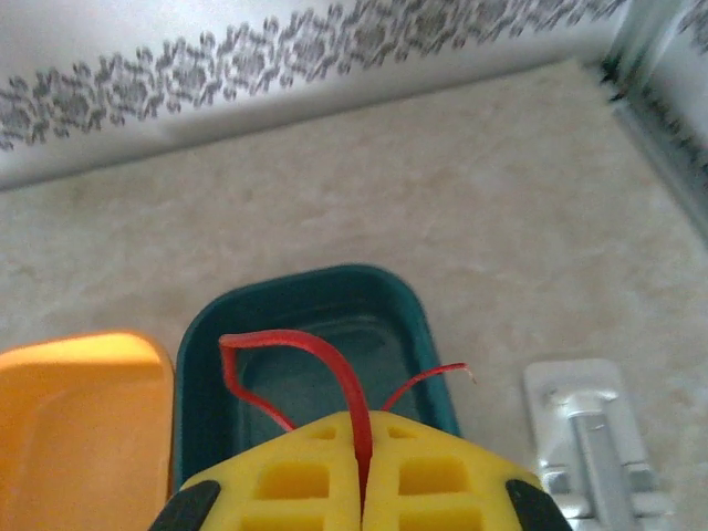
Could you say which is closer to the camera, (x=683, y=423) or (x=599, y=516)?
(x=599, y=516)

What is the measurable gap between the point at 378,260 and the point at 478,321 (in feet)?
0.317

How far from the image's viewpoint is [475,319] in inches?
13.39

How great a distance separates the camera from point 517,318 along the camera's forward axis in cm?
33.7

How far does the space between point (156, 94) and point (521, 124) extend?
36.3 centimetres

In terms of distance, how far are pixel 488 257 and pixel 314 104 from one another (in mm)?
251

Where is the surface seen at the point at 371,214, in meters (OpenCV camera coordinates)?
(0.015, -0.051, 0.399)

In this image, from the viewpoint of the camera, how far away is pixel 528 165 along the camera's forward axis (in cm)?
40.5

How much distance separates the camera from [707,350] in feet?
1.013

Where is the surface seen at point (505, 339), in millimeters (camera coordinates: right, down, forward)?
(115, 52, 330)

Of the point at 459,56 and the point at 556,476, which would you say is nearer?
the point at 556,476

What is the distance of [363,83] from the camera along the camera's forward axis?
0.458m

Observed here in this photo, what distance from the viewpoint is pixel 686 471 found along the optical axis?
10.84 inches

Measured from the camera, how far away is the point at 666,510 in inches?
9.94

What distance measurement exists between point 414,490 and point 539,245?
13.04 inches

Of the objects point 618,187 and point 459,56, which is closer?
point 618,187

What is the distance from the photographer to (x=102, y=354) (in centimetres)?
31.9

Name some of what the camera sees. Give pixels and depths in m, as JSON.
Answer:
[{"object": "teal tray", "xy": [310, 278], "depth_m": 0.302}]
